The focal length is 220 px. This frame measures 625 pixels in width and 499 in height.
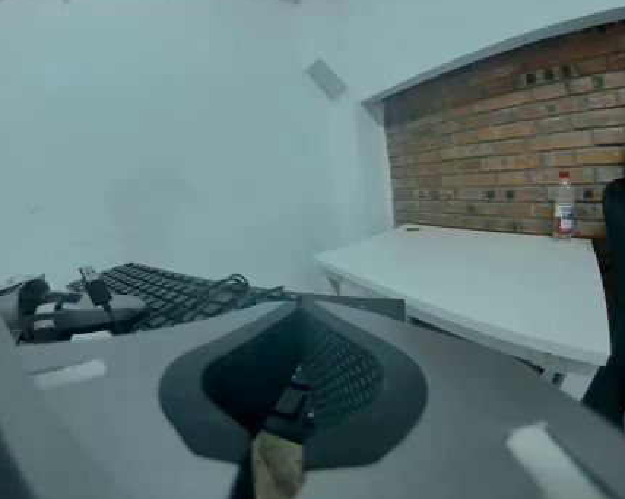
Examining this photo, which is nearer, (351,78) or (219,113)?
(219,113)

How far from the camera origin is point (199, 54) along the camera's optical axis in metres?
0.724

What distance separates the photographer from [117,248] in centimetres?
76.5

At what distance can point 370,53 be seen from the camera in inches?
33.77

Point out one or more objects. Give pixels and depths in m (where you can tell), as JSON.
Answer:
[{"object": "desk", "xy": [492, 291], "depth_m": 0.472}, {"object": "keys", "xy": [164, 291]}]

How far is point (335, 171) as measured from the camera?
1221mm

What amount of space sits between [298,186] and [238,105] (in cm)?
51.5

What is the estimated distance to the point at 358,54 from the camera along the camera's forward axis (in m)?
0.910

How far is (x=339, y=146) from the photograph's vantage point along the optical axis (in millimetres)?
1196

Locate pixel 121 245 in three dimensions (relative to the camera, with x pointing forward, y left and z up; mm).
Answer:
(773, 809, -23)

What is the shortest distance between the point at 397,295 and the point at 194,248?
33.11 inches

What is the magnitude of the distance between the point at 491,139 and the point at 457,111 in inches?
8.20

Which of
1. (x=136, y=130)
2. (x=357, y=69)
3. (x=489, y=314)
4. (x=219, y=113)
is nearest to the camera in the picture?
(x=489, y=314)

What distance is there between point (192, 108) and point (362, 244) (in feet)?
3.302

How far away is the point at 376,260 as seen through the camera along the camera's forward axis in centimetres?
78.8

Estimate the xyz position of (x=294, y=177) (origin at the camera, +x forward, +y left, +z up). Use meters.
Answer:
(1.097, 0.095, 0.373)

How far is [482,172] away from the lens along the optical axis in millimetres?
805

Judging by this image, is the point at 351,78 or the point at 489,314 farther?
the point at 351,78
